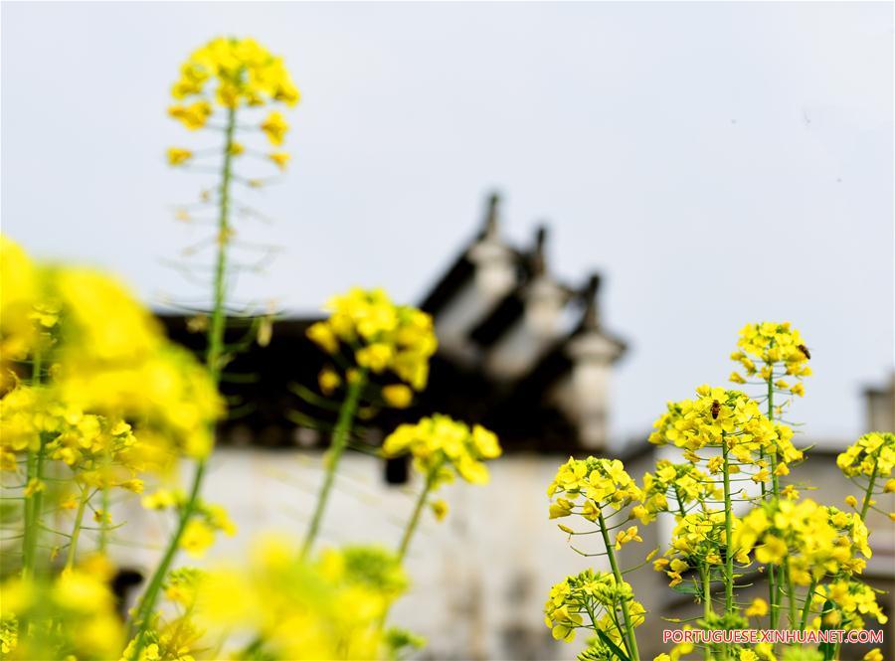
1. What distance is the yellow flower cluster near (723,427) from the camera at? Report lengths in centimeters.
119.5 centimeters.
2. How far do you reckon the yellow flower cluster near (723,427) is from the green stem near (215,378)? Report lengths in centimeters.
43.1 centimeters.
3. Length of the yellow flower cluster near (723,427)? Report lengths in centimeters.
9.5 centimeters.
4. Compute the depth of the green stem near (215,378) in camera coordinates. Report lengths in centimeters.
87.8 centimeters.
